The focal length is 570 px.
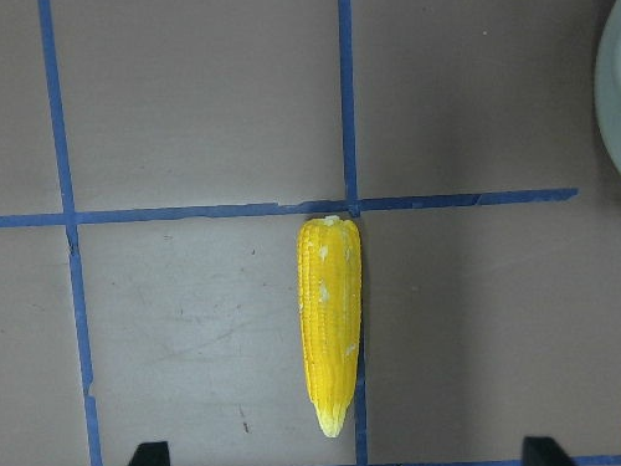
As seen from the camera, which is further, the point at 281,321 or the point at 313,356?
the point at 281,321

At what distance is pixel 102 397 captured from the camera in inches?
19.83

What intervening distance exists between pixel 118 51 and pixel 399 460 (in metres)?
0.422

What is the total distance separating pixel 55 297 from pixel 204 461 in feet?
0.645

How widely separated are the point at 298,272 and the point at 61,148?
22.2cm

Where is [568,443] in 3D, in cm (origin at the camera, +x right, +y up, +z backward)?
(22.7, -18.5, -50.7)

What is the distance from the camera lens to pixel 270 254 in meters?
0.485

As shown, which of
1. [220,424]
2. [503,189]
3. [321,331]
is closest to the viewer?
[321,331]

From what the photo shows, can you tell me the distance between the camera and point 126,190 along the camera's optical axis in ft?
1.564

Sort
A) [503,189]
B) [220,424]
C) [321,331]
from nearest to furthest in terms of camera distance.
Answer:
[321,331]
[503,189]
[220,424]

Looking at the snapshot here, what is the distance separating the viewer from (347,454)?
51.0 cm

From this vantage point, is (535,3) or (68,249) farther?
(68,249)

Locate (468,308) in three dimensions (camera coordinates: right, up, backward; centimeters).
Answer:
(13.4, -6.5, -49.0)

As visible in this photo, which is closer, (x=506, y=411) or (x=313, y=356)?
(x=313, y=356)

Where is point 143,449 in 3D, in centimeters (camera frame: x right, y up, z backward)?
(-4.1, -5.3, -14.0)

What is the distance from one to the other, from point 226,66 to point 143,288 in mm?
199

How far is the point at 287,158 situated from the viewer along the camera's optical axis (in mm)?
472

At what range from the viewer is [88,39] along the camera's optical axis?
45.9cm

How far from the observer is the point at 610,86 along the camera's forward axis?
0.412m

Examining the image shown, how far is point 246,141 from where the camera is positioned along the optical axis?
1.544ft

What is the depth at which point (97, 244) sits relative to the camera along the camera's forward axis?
0.483 meters

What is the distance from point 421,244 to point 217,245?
171 mm

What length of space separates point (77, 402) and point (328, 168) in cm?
30.3
